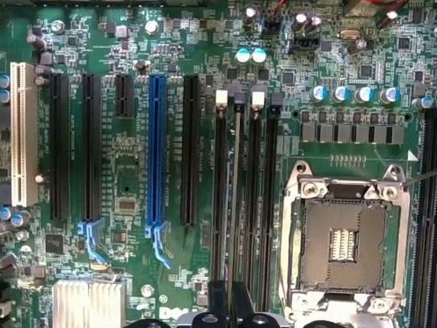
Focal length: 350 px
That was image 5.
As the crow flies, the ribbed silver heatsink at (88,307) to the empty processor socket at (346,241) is 7 inches.
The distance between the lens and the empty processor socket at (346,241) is 9 inches.
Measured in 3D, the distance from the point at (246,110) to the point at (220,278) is 4 inches.
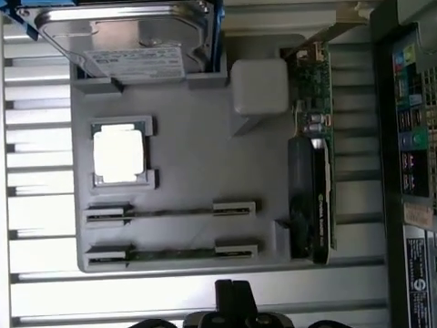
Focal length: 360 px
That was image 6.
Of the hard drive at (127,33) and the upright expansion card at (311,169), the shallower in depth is the hard drive.
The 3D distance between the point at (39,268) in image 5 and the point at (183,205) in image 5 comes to 4 inches.
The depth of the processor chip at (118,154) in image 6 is 12 inches.
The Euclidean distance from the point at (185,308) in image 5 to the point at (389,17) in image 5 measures 8 inches.
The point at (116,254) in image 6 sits 12 inches from the camera.
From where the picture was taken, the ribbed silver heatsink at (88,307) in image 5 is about 8 inches away.
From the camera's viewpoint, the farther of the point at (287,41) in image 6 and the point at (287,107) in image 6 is the point at (287,41) in image 6.
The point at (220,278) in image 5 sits 9 inches from the camera.
